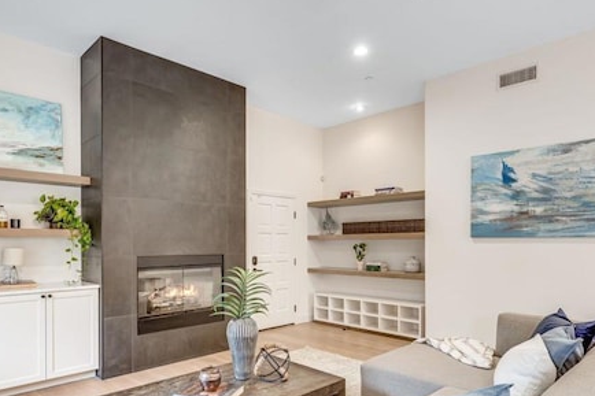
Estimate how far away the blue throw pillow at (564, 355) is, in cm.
190.1
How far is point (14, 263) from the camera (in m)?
3.516
